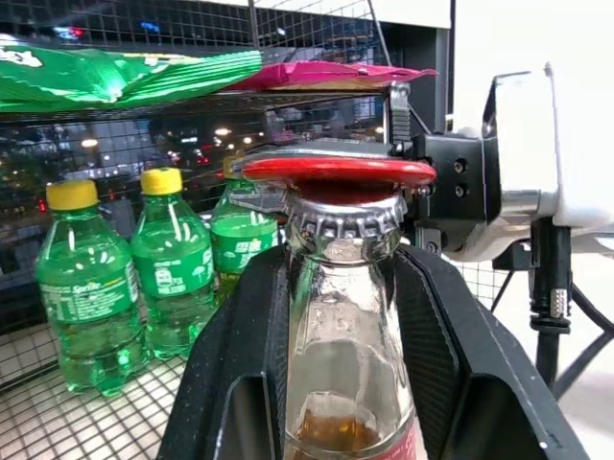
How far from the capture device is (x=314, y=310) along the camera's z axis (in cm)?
9.8

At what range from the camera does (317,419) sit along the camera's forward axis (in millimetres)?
111

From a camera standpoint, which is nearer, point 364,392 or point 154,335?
point 364,392

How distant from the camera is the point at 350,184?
0.286ft

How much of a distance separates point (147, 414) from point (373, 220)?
0.869ft

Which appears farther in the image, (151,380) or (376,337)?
(151,380)

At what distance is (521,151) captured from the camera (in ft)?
0.38

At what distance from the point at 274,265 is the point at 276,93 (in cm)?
16.5

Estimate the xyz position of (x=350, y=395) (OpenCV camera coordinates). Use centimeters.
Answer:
(1.2, 4.7, 10.7)

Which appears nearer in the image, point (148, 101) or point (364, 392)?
point (364, 392)

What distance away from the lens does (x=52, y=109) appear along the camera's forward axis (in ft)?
0.45

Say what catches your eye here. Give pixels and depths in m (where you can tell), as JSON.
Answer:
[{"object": "crown cap", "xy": [344, 218], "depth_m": 0.081}, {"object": "glass bottle", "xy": [346, 316]}]

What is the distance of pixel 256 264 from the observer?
0.10 m

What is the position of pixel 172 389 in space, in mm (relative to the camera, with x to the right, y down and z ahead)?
(-107, 124, 293)

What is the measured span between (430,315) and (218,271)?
0.29m

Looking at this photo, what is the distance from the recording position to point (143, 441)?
24.5 centimetres

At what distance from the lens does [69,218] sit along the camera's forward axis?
0.26 meters
